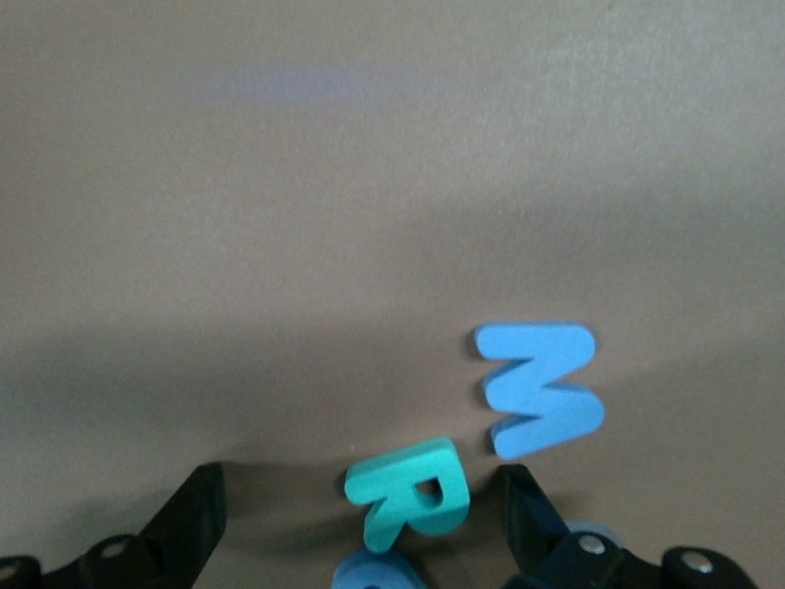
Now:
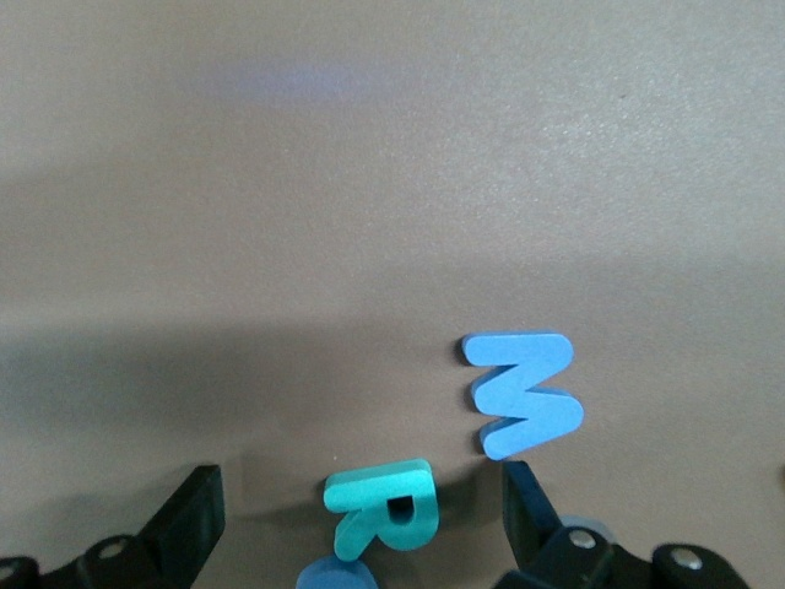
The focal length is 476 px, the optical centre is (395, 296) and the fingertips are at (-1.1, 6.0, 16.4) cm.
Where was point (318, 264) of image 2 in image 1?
[324, 258]
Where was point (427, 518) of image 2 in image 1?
[457, 499]
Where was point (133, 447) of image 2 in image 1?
[140, 454]
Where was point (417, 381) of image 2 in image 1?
[427, 373]
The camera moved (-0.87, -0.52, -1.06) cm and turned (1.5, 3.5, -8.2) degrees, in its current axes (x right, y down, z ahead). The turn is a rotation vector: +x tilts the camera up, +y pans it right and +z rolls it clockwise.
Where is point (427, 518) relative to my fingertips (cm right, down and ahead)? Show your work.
Match in image 1: (457, 499)
Lens distortion: small
With the camera's turn undone = (457, 499) rotated by (-1.5, -3.5, 8.2) degrees = (398, 518)
Parallax in x = 398 - 427 = -29 px
Pixels from centre = 398 - 395 = 3 px
Depth = (focal length × move right - pixels from centre × move ahead) / parallax = (476 × (-0.87) - 3 × (-1.06)) / (-29) = (-414.12 - (-3.18)) / (-29) = -410.94 / (-29) = 14.2 cm
Right of the camera = (x - centre x) × depth / focal length = (427 - 395) × 14.2 / 476 = 1.0 cm
Down from the camera = (y - centre y) × depth / focal length = (518 - 296) × 14.2 / 476 = 6.6 cm
Offset = (right, down, depth) - fingertips = (1.0, 6.6, 14.2) - (-1.1, 6.0, 16.4) = (2.1, 0.6, -2.2) cm
If I closed now, would that point be between the fingertips? maybe
